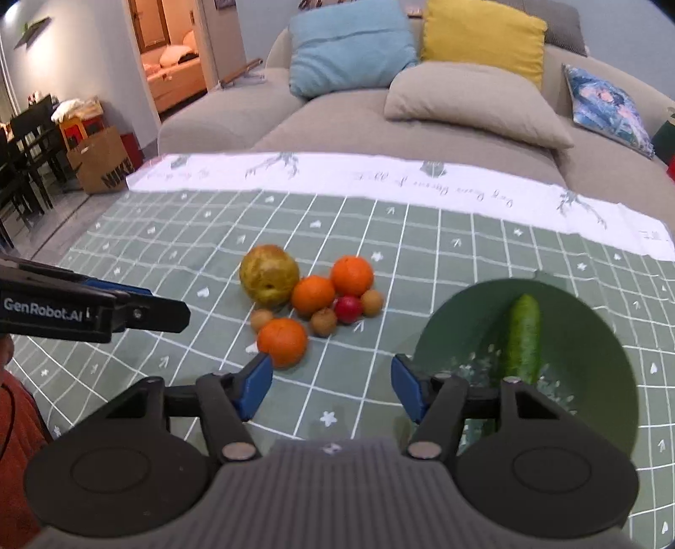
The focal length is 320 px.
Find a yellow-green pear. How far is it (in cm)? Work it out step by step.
Location: (269, 273)
Opposite edges: (246, 254), (290, 298)
Apparent span = √((290 − 246)² + (298 − 254)²) = 62 px
Actual span ≈ 6.2 cm
Distance = focal length × actual span / apparent span = 320 × 6.2 / 62 = 32.0 cm
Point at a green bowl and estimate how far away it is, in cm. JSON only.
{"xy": [591, 338], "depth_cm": 20.2}
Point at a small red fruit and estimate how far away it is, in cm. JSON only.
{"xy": [348, 309], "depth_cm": 30.3}
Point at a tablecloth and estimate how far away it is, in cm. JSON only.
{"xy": [422, 254], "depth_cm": 37.3}
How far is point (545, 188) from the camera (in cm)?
46.3
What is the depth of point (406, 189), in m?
0.474
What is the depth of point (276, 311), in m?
0.332
